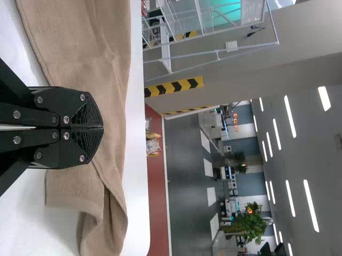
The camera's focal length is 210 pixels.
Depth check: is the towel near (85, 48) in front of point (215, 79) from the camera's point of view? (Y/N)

Y

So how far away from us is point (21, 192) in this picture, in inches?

approx. 9.7 inches

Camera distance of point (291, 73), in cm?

approx. 226.5 centimetres

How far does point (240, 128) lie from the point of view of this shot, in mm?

approx. 12228 millimetres

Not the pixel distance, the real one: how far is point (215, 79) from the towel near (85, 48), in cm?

approx. 203.8 centimetres

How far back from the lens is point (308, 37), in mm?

approx. 2062 millimetres

